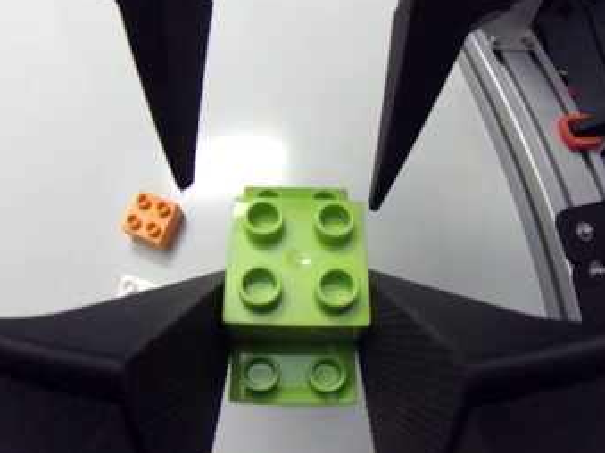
Measured across, the green brick seen at column 297, row 288 comes to 3 cm.
Looking through the camera, the orange brick seen at column 154, row 218 is about 26 cm away.
The camera sees the green brick seen at column 297, row 288 at a depth of 9 cm.
The Euclidean distance from the green brick seen at column 297, row 288 to the orange brick seen at column 154, row 218 measures 20 cm.
